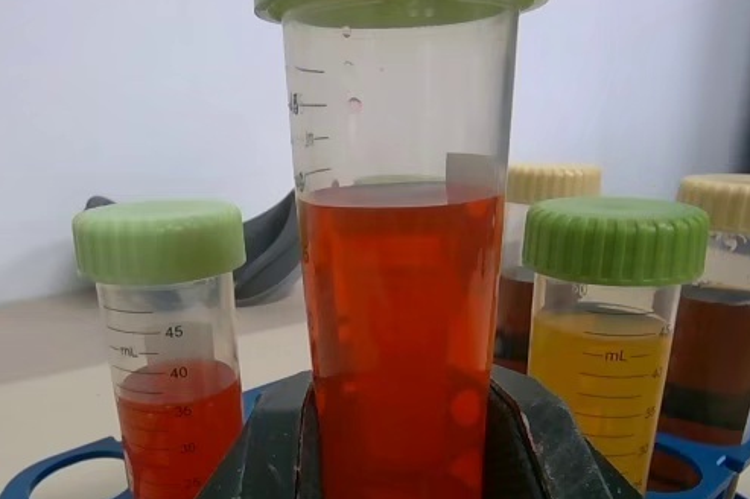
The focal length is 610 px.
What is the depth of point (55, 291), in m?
0.514
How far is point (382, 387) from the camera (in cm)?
7.5
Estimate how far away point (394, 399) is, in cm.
7.5
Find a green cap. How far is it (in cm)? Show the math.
Pixel: (598, 241)
Endpoints: (525, 238), (706, 244)
Size in pixels = sqrt((706 - 525)^2 + (244 - 238)^2) = 181 px
True size ≈ 3.4 cm
Distance from the camera = focal length * true size / size in pixels = 610 * 3.4 / 181 = 11.5 cm
